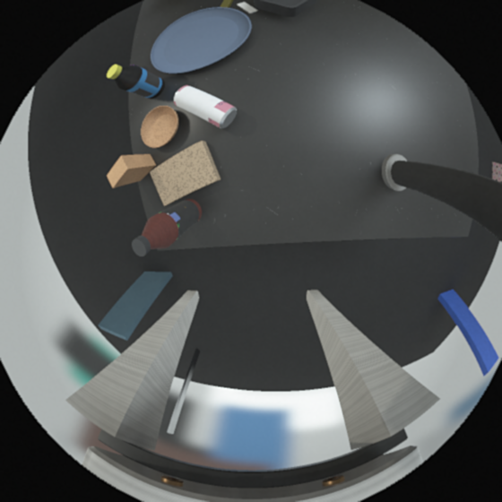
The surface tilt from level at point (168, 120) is 1 degree.
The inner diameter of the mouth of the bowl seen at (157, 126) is 10.1 cm.
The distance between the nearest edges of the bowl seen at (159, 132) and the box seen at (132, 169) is 2.5 cm.
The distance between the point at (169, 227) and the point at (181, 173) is 14.4 cm.
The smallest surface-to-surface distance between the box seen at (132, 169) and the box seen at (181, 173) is 1.1 cm.
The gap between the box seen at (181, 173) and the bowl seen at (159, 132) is 3.8 cm.
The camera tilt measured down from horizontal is 61 degrees.
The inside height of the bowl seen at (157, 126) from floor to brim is 2.5 cm.
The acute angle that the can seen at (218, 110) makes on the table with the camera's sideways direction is 36 degrees.
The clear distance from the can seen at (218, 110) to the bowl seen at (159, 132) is 1.0 cm.
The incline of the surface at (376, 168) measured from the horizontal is 0 degrees.
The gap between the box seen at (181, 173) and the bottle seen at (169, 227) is 0.9 cm.
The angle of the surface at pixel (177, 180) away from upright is 90 degrees.
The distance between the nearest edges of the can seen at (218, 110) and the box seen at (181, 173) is 4.2 cm.
